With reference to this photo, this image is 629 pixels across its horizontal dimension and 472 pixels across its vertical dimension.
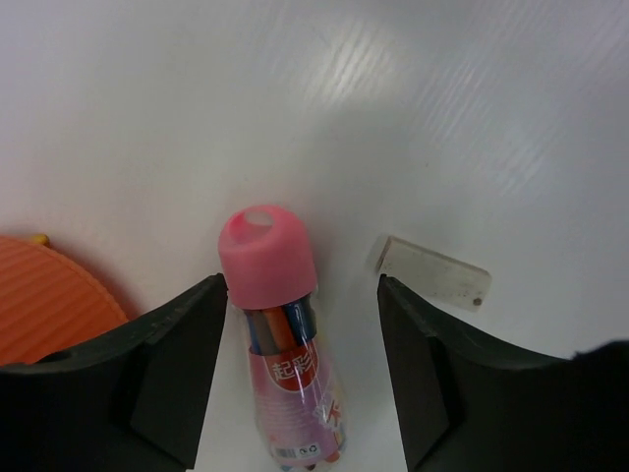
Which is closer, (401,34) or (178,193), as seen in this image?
(401,34)

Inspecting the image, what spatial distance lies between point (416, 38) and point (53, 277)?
19.2 centimetres

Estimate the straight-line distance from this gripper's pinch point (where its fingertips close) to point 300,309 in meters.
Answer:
0.027

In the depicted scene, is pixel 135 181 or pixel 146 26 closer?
pixel 146 26

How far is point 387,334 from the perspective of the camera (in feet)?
0.431

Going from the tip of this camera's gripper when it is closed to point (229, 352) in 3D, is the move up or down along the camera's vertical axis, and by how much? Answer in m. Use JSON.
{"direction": "down", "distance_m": 0.049}

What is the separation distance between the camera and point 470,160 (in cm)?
17.9

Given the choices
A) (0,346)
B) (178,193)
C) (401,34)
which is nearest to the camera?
(0,346)

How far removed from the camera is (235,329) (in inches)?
8.56

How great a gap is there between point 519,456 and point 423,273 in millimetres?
135

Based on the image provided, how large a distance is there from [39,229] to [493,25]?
0.248 metres

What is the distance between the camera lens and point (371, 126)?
178mm

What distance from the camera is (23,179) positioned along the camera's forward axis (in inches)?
7.95

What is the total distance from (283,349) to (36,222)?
0.507 ft

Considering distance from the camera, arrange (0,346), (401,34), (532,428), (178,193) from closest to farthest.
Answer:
(532,428)
(0,346)
(401,34)
(178,193)

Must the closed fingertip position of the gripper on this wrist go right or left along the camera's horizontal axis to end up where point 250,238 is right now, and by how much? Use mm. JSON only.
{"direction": "left", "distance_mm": 23}

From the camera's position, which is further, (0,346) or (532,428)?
(0,346)

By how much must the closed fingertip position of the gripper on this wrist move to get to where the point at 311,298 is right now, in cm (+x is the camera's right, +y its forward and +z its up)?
(0.3, 3.3, -1.1)

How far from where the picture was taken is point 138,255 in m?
0.209

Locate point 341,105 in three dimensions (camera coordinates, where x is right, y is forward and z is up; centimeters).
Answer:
(1.1, 17.7, 6.0)

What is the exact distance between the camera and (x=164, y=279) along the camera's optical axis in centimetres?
21.2

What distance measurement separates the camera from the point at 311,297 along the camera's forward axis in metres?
0.182

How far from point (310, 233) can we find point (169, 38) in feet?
0.367

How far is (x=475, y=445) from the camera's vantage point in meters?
0.067

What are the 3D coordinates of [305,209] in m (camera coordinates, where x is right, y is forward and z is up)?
(-0.007, 0.193, 0.013)

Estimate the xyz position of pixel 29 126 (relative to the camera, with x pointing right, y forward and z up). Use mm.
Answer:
(-146, 193, 56)

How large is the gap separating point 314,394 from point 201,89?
0.152 metres
